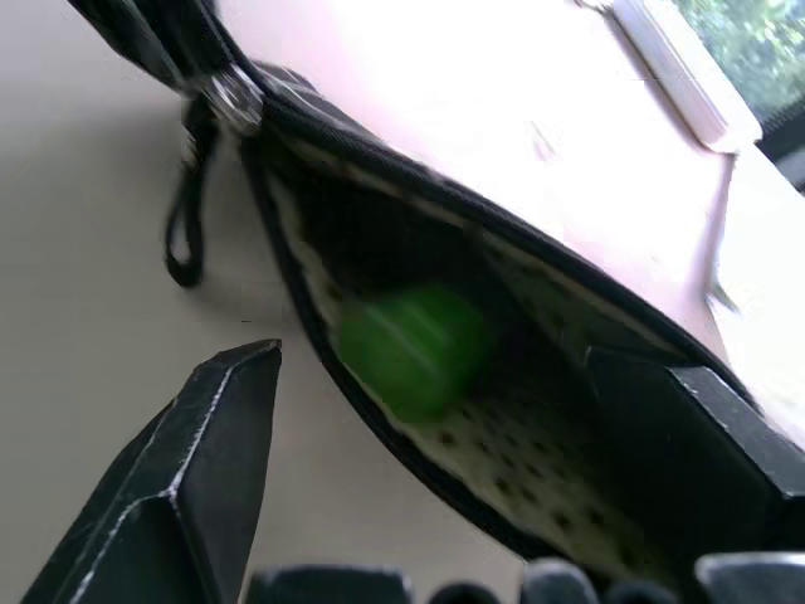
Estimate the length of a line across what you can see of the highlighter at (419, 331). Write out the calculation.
Physical size ≈ 3.2 cm
Edge pixels: (368, 386), (455, 294)
Apparent size = √((455 - 368)² + (386 - 294)²) = 127 px
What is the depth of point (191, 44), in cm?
11.1
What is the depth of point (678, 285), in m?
0.320
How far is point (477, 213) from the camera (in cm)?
9.4
